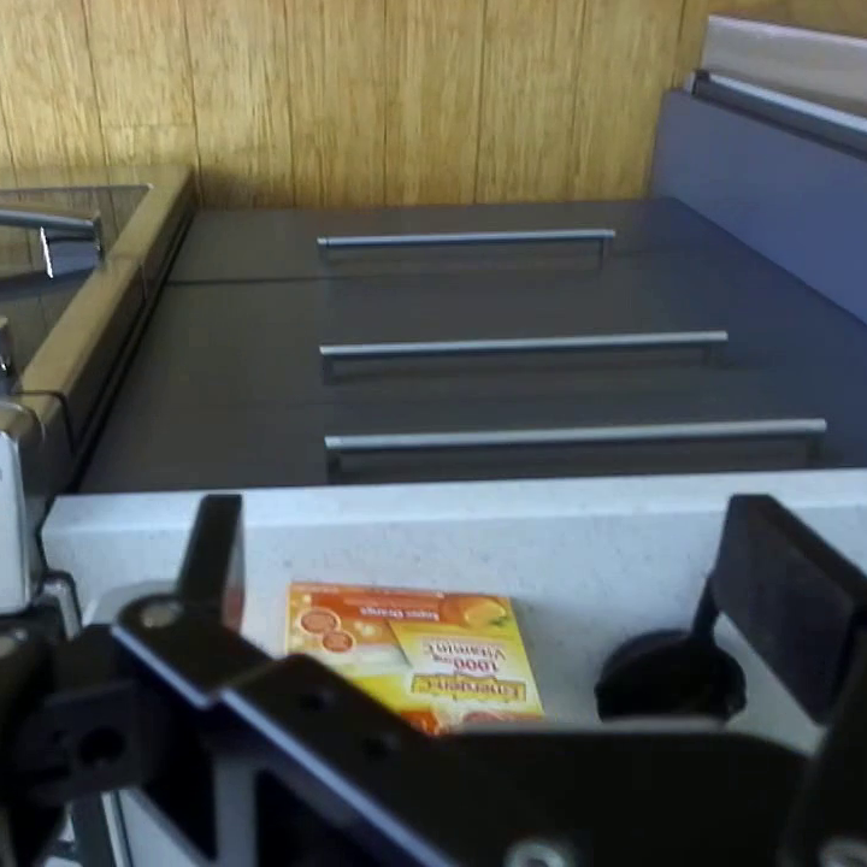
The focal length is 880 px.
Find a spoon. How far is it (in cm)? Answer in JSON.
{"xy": [670, 674], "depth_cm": 56.3}
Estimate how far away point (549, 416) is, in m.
0.661
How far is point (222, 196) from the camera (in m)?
1.319
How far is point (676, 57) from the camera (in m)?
1.241
